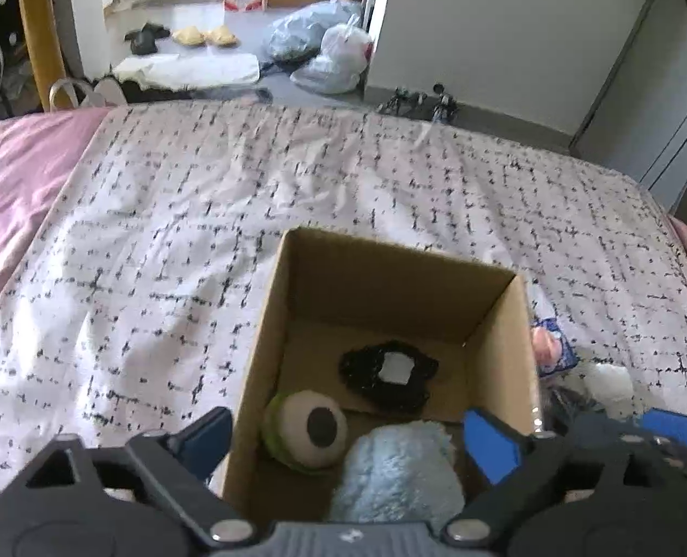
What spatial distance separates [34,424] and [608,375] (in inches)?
19.20

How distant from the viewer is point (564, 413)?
0.879 ft

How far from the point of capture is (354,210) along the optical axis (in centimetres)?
42.1

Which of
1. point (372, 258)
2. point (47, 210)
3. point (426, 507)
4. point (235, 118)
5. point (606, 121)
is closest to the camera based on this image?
point (426, 507)

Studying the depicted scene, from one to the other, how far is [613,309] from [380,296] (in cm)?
30.6

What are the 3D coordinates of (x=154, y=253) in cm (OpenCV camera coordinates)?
(-17.8, -2.6, 35.3)

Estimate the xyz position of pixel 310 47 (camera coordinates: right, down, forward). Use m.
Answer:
(-0.131, -0.905, 1.388)

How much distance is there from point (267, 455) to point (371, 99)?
4.635ft

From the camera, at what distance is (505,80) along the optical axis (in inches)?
52.95

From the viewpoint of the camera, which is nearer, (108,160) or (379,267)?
(379,267)

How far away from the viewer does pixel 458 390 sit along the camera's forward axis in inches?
11.36

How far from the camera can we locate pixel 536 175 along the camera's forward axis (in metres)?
0.498

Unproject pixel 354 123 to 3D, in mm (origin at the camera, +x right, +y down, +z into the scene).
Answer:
(14, -206, 509)

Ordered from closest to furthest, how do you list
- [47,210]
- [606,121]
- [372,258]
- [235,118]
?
[372,258], [47,210], [235,118], [606,121]

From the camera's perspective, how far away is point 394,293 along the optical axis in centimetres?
27.7

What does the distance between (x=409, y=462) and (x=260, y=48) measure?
1.881 meters

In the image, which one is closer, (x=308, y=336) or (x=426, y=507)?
(x=426, y=507)

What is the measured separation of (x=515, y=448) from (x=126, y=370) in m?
0.277

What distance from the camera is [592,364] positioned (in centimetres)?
31.8

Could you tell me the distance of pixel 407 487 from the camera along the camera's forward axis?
17.0 centimetres

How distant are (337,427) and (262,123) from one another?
1.290 ft

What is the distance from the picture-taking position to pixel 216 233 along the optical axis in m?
0.371
